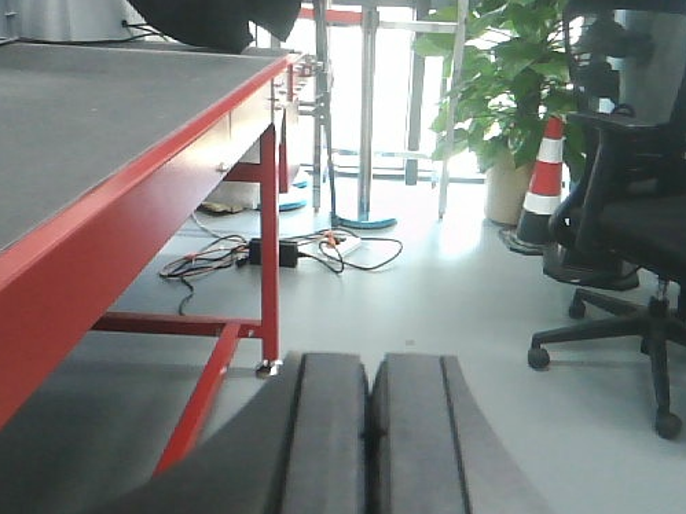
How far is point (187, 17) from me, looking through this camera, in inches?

Around 70.2 inches.

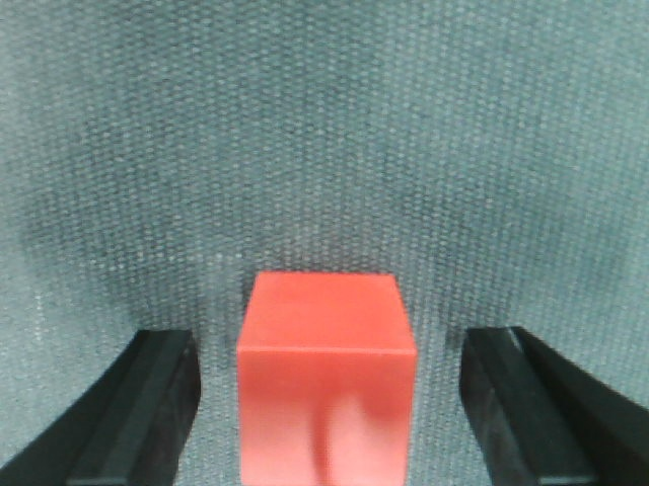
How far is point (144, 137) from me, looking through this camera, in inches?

Around 4.6 inches.

